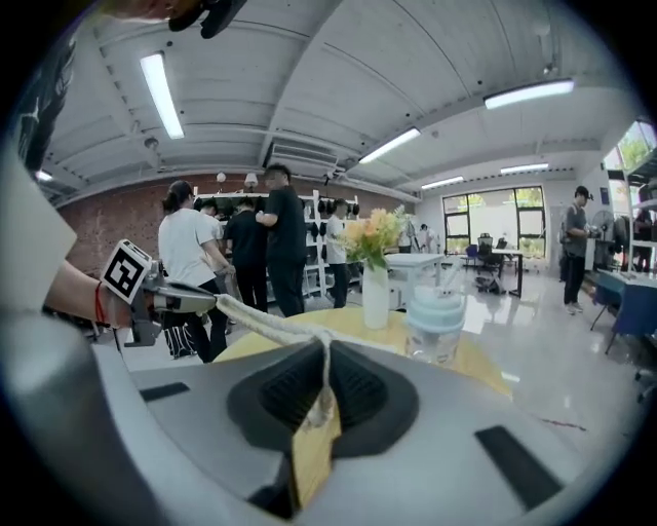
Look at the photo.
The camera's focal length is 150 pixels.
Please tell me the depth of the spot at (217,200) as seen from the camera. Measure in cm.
195.9 cm
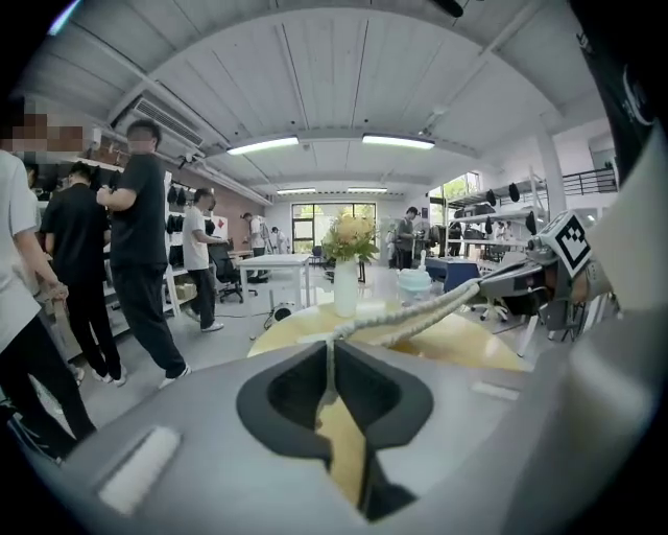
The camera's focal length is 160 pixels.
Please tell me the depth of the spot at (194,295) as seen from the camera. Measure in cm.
206.8 cm
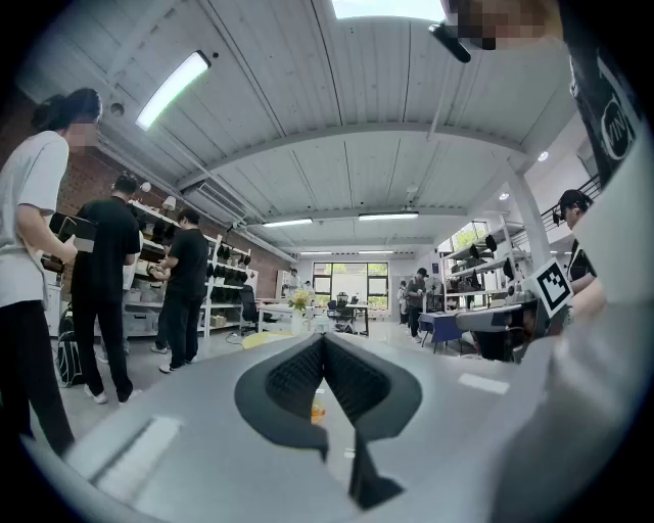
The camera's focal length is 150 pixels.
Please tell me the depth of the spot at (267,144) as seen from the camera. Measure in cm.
174.9 cm
